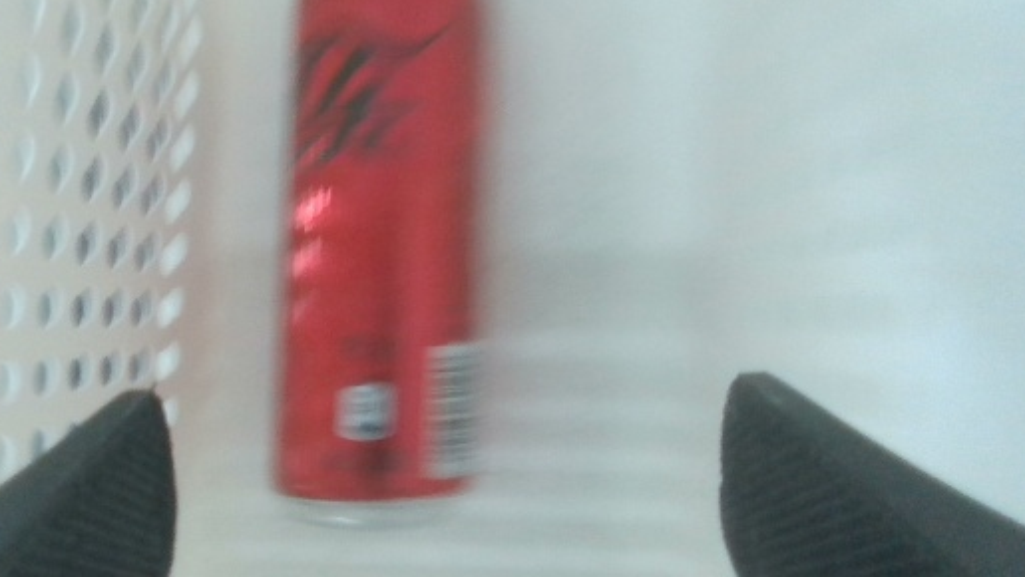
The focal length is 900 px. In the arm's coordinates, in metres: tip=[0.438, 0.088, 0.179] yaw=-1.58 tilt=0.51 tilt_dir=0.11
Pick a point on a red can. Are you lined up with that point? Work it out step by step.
Red can: pixel (381, 219)
Where the gripper would land: (469, 390)
Offset right in the picture ≈ -0.018 m
Offset up in the picture ≈ 0.041 m
Picture right, in the arm's axes = (cos(yaw), sin(yaw)) = (cos(-1.58), sin(-1.58)) = (-0.009, -1.000)
Picture up, in the arm's axes = (-sin(yaw), cos(yaw)) = (1.000, -0.009)
Move = offset right × picture right + offset up × picture up = -0.018 × (-0.009, -1.000) + 0.041 × (1.000, -0.009) = (0.041, 0.018) m
New position = tip + move = (0.438, 0.088) + (0.041, 0.018) = (0.479, 0.106) m
Length of the move = √(0.041² + 0.018²) = 0.045 m
Lined up (within 0.02 m)? 0.045 ≥ 0.02, so no
